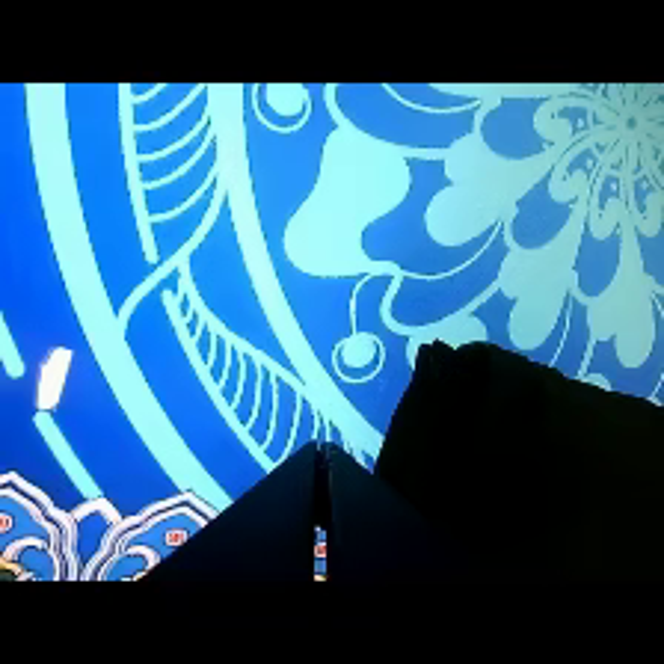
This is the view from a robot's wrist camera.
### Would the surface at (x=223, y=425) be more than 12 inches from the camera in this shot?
Yes

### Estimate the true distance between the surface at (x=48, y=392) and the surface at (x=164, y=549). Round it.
Roughly 5 inches

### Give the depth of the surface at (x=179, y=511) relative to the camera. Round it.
Roughly 18 inches

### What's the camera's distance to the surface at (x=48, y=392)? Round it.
Roughly 16 inches

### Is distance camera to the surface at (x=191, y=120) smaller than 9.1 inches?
No

